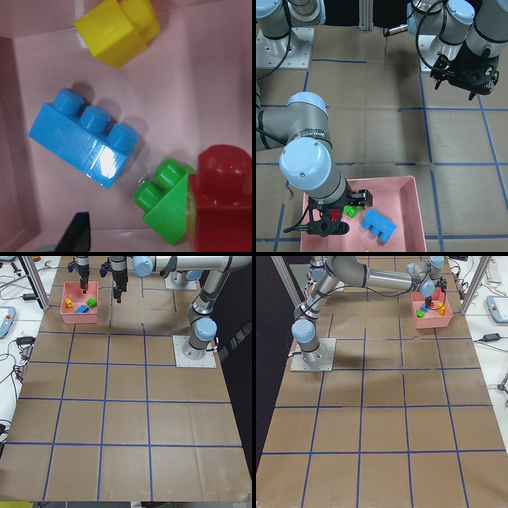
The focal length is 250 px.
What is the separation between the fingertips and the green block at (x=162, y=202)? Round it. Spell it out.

eight centimetres

